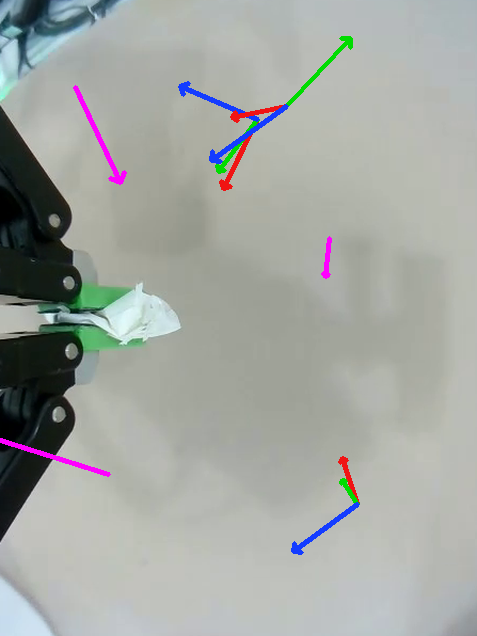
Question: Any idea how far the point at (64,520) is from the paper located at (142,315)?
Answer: 7.9 inches.

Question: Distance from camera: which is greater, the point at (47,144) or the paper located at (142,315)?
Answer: The point at (47,144).

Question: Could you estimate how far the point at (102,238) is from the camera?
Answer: 8.6 inches.

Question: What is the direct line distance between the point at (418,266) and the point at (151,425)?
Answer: 6.3 inches.

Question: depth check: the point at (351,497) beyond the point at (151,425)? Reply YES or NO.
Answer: NO.

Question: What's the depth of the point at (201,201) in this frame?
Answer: 7.8 inches.

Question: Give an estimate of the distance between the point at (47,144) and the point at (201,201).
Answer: 5.5 inches.

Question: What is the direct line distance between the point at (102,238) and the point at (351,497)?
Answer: 7.7 inches.

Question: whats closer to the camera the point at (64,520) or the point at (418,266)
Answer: The point at (418,266).

